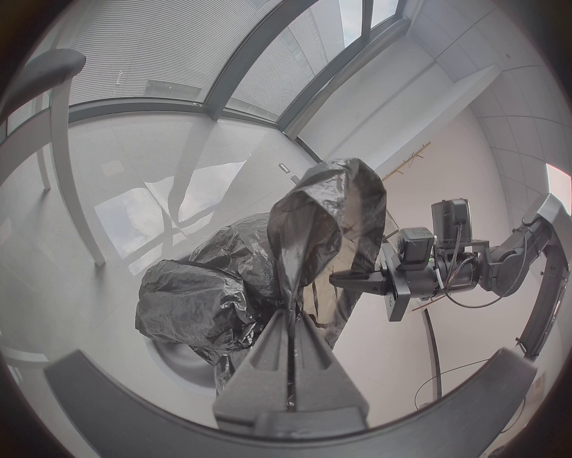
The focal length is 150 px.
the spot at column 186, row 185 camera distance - 0.56 metres
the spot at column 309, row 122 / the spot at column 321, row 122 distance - 0.19 metres
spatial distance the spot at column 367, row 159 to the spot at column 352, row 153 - 0.27 metres
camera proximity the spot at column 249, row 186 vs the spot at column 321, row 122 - the spot at column 249, row 186
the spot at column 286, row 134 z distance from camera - 2.18 metres
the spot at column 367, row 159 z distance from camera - 2.21 metres
